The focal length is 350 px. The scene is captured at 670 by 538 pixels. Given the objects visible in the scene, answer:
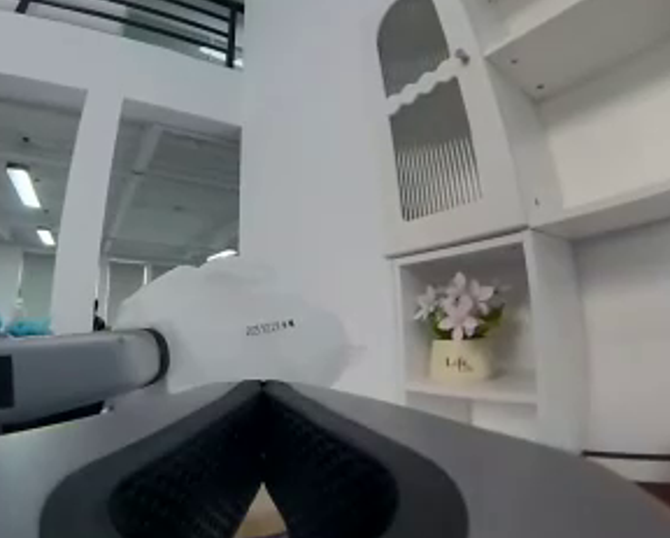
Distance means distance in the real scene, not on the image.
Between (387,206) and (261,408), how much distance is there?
2.224 ft

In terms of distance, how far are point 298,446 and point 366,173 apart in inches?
44.97

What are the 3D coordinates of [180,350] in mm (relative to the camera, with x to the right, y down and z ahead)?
(-69, 39, 151)

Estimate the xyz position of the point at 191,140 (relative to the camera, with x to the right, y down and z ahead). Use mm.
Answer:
(-1108, -983, 2460)

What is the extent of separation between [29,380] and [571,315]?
755 mm

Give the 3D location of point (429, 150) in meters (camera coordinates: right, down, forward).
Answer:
(0.190, -0.226, 0.667)

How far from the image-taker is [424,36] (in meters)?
0.659

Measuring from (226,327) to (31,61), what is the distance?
7.468ft

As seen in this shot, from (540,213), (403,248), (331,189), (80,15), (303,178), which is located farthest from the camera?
(80,15)

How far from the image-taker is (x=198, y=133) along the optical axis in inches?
83.69

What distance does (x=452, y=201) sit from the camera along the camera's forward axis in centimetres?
62.8

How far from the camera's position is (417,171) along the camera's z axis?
0.689 meters

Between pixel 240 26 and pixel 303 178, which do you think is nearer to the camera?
pixel 303 178

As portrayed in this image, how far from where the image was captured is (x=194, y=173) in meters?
3.019

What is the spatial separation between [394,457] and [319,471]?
2.5cm

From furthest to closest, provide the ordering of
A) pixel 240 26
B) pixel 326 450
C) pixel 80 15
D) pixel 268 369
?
1. pixel 240 26
2. pixel 80 15
3. pixel 268 369
4. pixel 326 450

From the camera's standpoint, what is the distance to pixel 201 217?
4196mm

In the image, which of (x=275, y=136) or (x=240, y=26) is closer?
(x=275, y=136)

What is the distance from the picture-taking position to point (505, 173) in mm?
547

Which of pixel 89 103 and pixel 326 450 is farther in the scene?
pixel 89 103

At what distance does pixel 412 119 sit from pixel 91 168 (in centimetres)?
163.4

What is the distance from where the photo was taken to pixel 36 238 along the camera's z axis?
172.50 inches

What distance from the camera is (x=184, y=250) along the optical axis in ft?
16.419
